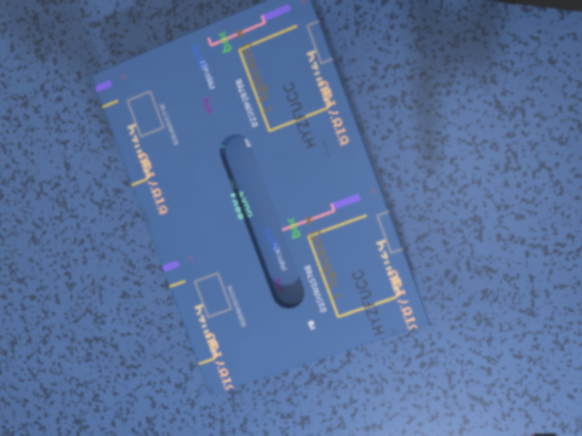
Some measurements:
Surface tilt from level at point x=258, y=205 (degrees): 0
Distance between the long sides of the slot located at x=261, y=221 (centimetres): 1.2
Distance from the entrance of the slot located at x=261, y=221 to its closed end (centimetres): 0.8
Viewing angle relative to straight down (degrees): 9
